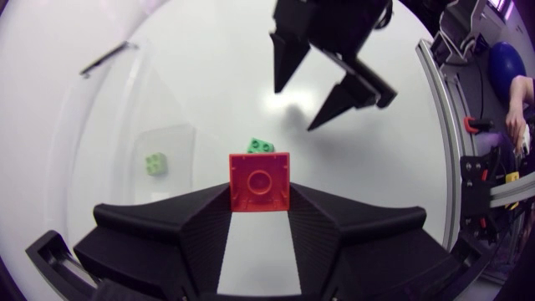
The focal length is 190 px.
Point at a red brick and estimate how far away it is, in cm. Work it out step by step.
Location: (260, 181)
Edges: (229, 183), (288, 181)
Size in pixels = √((288 − 229)² + (183 − 181)²) = 59 px
Real size ≈ 3.3 cm
Distance from the camera = focal length × real size ÷ size in pixels = 190 × 3.3 ÷ 59 = 10.6 cm
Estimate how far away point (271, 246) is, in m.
0.227
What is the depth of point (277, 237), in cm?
23.0
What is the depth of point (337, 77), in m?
0.303
